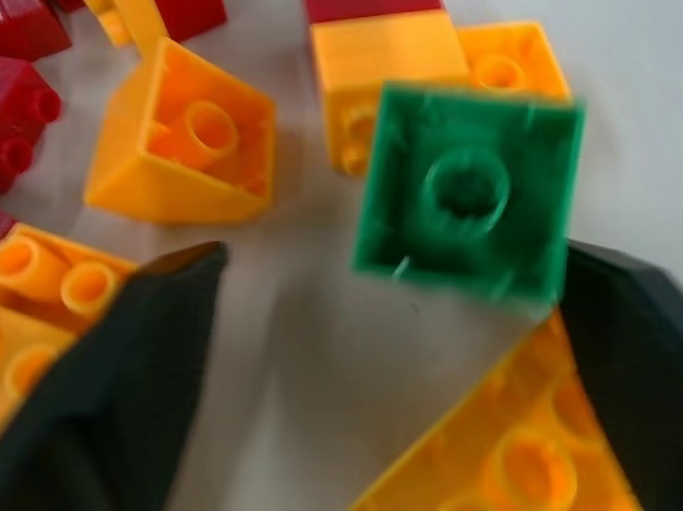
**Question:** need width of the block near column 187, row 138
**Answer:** 39 millimetres

